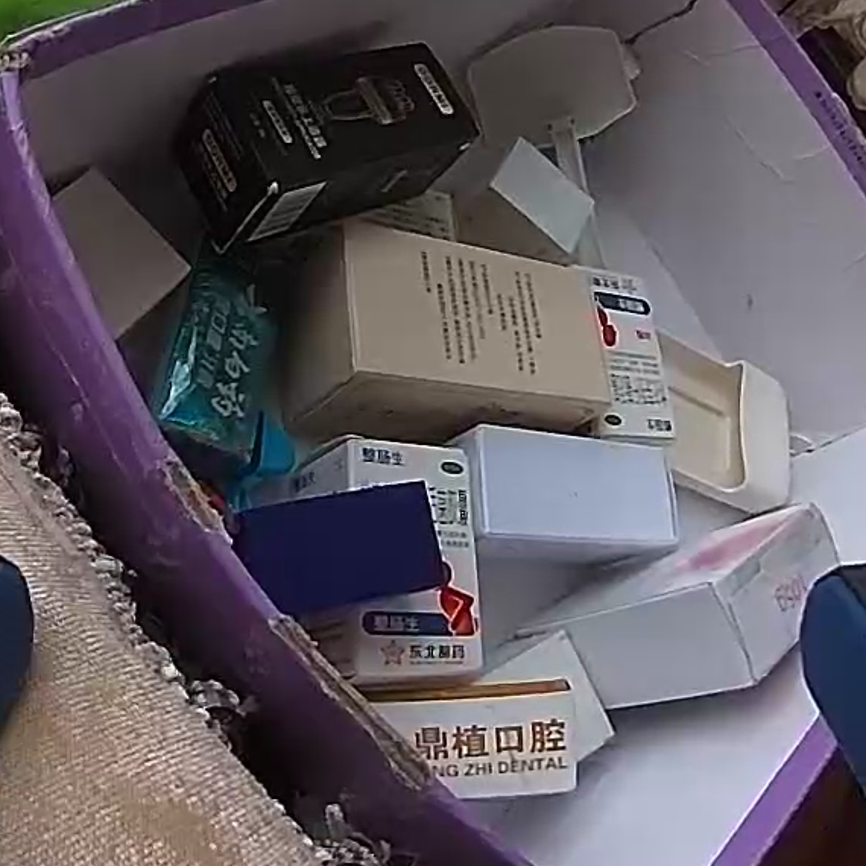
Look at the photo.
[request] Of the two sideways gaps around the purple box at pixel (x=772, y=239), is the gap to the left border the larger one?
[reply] yes
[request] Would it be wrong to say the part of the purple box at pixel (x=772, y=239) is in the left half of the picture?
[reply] yes
